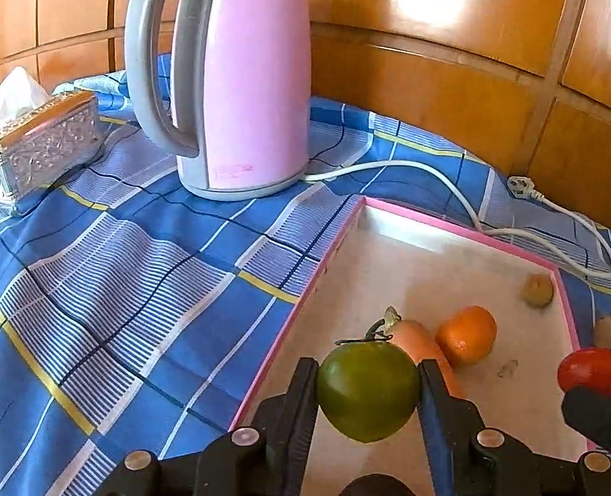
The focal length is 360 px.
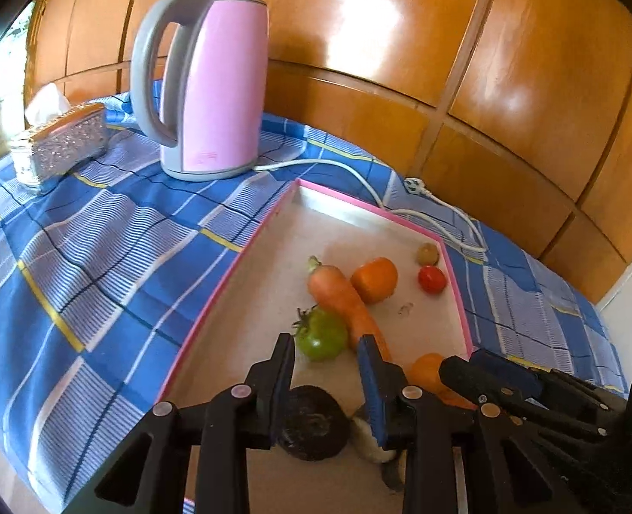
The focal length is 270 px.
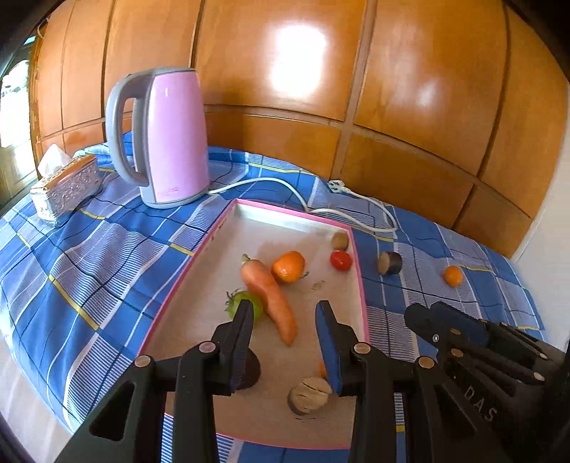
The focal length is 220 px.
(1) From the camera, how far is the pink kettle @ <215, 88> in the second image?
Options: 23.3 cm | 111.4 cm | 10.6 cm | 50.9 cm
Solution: 23.3 cm
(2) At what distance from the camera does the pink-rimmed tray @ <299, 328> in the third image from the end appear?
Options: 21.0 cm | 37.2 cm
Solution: 21.0 cm
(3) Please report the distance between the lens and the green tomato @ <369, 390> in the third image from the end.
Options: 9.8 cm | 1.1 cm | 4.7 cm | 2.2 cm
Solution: 9.8 cm
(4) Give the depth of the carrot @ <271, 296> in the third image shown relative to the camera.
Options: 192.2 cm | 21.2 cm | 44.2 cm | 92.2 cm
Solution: 21.2 cm
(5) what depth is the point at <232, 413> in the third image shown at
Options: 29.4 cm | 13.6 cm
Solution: 13.6 cm
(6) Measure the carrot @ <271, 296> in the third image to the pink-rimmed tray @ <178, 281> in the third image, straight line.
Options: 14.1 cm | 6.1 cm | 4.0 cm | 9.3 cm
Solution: 9.3 cm
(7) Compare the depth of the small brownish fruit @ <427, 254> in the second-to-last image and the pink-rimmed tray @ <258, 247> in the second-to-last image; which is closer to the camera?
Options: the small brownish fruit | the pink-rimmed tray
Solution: the pink-rimmed tray
